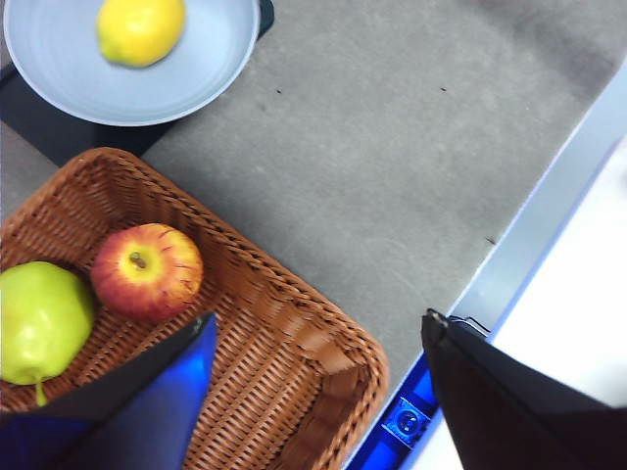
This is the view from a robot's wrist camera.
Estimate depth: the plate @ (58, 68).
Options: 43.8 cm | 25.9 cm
43.8 cm
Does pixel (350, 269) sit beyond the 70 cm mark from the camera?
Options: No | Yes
No
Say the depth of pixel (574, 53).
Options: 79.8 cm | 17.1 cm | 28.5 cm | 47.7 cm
47.7 cm
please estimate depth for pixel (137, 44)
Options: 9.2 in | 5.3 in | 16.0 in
16.0 in
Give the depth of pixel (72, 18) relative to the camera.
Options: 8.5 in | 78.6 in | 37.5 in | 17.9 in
17.9 in
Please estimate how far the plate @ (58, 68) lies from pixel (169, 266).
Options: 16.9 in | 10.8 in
10.8 in
